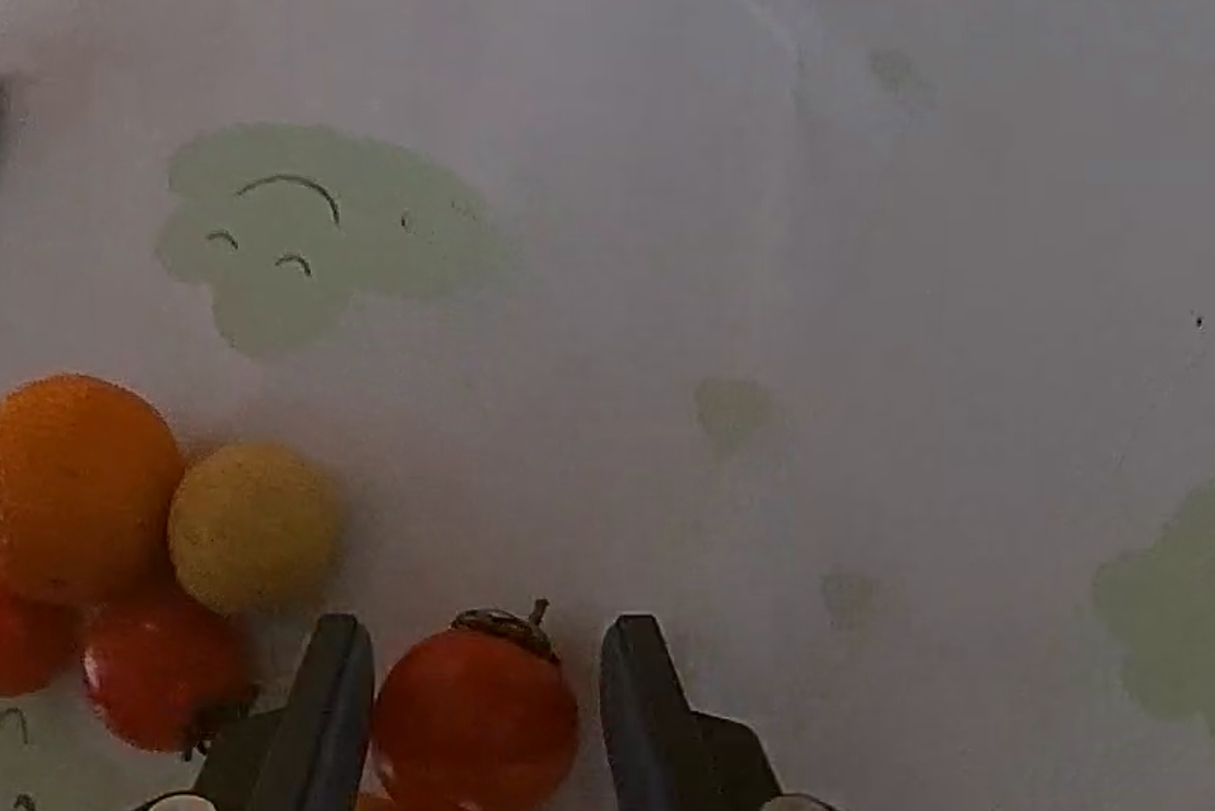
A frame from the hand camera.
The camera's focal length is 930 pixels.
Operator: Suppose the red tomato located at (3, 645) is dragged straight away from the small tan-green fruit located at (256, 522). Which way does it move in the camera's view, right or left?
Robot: left
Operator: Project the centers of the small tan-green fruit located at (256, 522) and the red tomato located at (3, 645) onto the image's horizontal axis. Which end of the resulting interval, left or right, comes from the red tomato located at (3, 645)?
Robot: left
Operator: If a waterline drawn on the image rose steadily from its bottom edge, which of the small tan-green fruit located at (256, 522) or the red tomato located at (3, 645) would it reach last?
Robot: the small tan-green fruit
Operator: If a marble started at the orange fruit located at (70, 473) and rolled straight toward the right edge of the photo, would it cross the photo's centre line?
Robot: yes
